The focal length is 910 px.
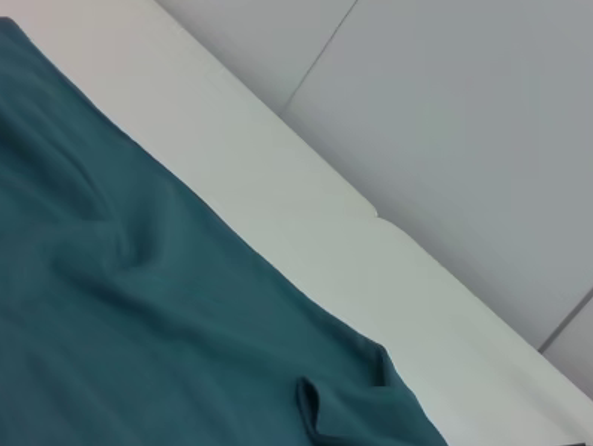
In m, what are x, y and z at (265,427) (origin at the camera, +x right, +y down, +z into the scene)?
(-0.014, 0.095, 0.420)

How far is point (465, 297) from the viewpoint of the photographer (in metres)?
0.832

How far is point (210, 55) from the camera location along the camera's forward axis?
1.023m

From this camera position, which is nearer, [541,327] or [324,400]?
[324,400]

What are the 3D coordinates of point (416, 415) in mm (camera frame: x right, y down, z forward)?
(65, 105, 492)

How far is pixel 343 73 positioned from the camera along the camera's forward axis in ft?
3.181

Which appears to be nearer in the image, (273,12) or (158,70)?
(158,70)

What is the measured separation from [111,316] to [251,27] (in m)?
0.661

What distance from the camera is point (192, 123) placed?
765 mm

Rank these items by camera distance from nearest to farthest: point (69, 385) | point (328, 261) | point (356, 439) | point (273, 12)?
point (69, 385), point (356, 439), point (328, 261), point (273, 12)

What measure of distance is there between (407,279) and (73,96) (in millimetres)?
314

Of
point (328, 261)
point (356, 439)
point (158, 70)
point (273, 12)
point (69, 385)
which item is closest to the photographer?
point (69, 385)

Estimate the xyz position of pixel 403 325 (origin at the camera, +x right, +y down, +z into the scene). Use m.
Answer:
(0.078, 0.076, 0.663)

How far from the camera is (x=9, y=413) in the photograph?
1.064 ft

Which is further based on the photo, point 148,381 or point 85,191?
point 85,191

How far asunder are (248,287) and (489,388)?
22.7 cm

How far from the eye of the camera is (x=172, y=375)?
0.408m

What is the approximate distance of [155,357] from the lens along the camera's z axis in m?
0.412

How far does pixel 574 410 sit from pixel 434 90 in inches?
13.79

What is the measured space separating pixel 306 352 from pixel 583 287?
43.1 cm

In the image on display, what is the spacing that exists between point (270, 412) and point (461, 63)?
56.4cm

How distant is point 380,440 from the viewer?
457 mm

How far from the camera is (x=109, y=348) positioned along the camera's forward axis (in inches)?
15.65
